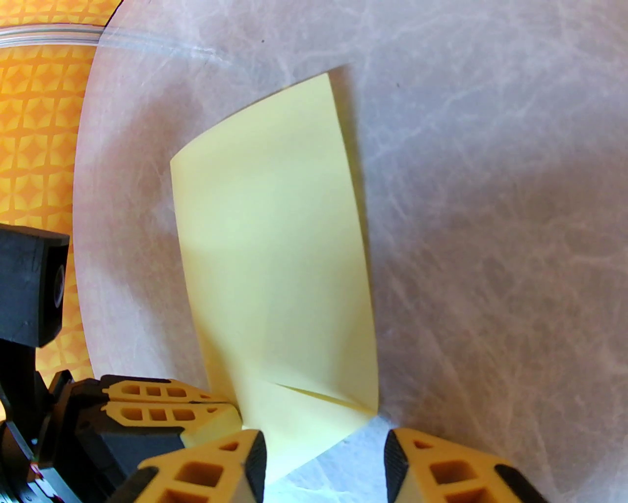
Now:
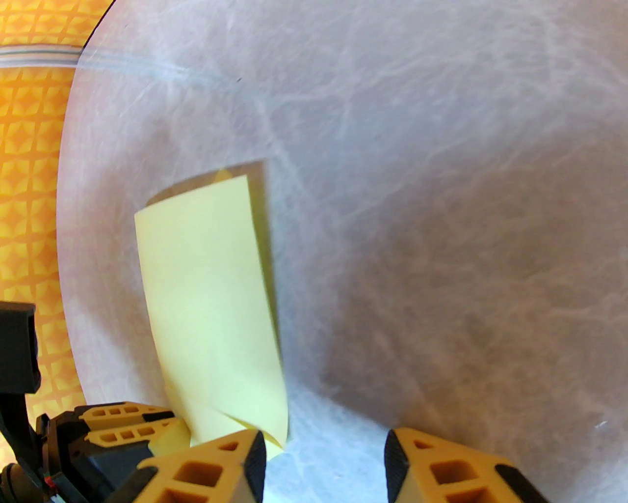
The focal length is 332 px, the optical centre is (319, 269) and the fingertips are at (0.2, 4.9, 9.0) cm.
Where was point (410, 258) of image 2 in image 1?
[428, 200]
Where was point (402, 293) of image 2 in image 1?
[419, 236]
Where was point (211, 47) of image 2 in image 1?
[235, 14]
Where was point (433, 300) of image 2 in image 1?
[451, 243]
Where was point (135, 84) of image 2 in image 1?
[158, 53]
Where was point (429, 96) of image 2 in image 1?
[447, 49]
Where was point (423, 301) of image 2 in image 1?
[441, 245]
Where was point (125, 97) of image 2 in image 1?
[149, 65]
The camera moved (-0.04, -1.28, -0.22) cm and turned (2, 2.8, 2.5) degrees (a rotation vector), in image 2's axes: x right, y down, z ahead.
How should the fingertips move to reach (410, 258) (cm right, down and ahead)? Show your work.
Match in image 1: (428, 200)
Lens distortion: too large to triangulate
Depth by eye ≈ 8.2 cm
Right of the camera = (x − centre x) × depth ÷ focal length = (410 − 319) × 8.2 ÷ 332 = 2.2 cm
Down from the camera = (y − centre y) × depth ÷ focal length = (258 − 269) × 8.2 ÷ 332 = -0.3 cm
From the fingertips = (right, down, depth) − fingertips = (2.2, -0.3, 8.2) − (0.2, 4.9, 9.0) = (2.0, -5.2, -0.8) cm
Would closing now pinch that exact spot? no
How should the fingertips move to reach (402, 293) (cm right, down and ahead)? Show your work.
Match in image 1: (419, 236)
Lens distortion: small
Without the rotation = (419, 236) rotated by (-2, -2.8, -2.5) degrees = (400, 244)
Shift in y = 244 − 293 = -49 px
Pixels from centre = 244 − 269 = -25 px
Depth = (focal length × move down − pixels from centre × move ahead) ÷ shift = (332 × (-1.28) − (-25) × (-0.22)) ÷ (-49) = (-424.96 − 5.5) ÷ (-49) = -430.46 ÷ (-49) = 8.8 cm
Right of the camera = (x − centre x) × depth ÷ focal length = (402 − 319) × 8.8 ÷ 332 = 2.2 cm
Down from the camera = (y − centre y) × depth ÷ focal length = (293 − 269) × 8.8 ÷ 332 = 0.6 cm
From the fingertips = (right, down, depth) − fingertips = (2.2, 0.6, 8.8) − (0.2, 4.9, 9.0) = (2.0, -4.3, -0.2) cm
Would closing now pinch that exact spot? no
